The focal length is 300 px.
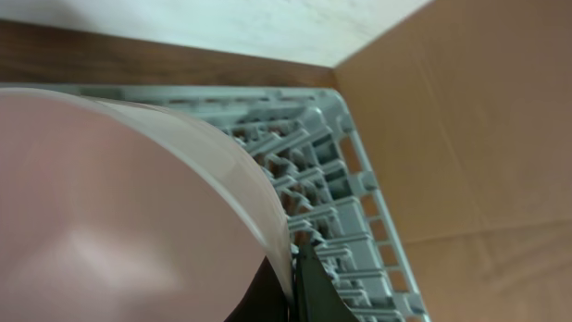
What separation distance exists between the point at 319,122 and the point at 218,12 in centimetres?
21.8

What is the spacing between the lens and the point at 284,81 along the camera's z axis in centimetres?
54.6

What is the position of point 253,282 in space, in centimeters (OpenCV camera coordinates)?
(-0.8, 2.8, 6.9)

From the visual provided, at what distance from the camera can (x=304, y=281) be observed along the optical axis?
6.8 cm

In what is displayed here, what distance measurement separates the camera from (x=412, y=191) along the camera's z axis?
59.0 centimetres

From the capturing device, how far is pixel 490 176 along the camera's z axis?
19.49 inches

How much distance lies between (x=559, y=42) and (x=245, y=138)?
45.8cm

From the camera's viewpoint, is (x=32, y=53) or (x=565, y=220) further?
(x=565, y=220)

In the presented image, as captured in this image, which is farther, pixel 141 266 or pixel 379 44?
pixel 379 44

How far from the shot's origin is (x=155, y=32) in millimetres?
377

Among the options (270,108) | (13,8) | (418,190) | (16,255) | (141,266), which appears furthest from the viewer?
(418,190)

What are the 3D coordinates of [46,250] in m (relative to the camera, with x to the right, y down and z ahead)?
(-0.101, 0.038, 0.125)

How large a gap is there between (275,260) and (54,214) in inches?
4.12

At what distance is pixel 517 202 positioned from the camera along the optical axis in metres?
0.474

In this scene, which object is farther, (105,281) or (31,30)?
(31,30)

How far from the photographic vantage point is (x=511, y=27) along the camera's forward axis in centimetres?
44.9

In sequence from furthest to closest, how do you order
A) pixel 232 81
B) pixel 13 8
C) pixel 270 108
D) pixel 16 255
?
1. pixel 232 81
2. pixel 270 108
3. pixel 13 8
4. pixel 16 255

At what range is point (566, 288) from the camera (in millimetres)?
448

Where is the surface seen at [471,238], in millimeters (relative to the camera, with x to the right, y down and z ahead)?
(328, 136, 528)

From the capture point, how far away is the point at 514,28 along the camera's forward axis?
1.464 feet

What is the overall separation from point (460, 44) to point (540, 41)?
0.340 ft

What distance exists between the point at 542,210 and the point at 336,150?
0.324 m
